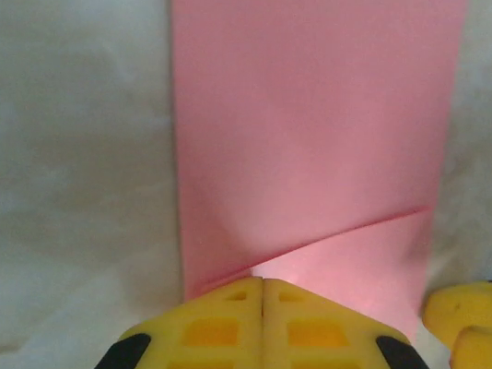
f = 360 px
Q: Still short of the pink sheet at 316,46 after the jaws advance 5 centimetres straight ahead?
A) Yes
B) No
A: B)
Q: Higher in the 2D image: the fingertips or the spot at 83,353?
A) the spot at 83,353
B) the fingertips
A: B)
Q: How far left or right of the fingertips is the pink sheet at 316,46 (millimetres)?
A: Right by 13 millimetres.
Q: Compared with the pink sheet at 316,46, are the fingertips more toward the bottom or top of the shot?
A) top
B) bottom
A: B)
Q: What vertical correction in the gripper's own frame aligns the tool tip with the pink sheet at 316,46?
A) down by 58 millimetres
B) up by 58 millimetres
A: B)
